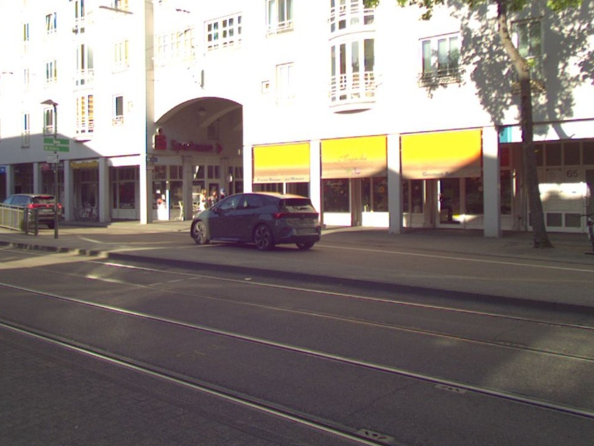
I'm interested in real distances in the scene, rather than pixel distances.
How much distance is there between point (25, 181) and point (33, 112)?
806cm

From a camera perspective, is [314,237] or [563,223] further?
[563,223]

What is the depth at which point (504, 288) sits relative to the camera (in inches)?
370

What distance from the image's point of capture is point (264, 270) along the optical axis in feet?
37.3

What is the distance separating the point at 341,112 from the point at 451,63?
4139 millimetres

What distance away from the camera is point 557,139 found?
18823 mm

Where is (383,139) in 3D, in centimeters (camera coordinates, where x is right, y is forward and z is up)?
(302, 2193, 290)

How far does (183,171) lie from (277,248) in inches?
688

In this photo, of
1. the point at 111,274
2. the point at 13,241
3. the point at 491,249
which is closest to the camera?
the point at 111,274

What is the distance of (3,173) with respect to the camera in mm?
37340

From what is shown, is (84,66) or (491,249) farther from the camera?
(84,66)

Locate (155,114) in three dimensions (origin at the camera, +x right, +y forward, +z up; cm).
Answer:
(-711, 2957, 529)

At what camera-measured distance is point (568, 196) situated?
70.7 ft

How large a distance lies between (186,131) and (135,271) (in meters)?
20.1

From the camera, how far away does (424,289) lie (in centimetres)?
939

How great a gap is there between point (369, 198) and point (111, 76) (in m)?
15.0

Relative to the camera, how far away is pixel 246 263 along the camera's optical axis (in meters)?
12.8

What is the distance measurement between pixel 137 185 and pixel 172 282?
24772mm

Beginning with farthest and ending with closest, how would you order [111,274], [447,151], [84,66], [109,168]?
[84,66] → [109,168] → [447,151] → [111,274]

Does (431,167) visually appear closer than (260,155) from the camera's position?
Yes

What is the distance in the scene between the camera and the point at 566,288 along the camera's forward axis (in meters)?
9.72

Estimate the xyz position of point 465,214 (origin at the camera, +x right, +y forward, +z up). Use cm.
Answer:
(620, 2350, 33)

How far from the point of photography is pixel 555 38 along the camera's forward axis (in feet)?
60.9
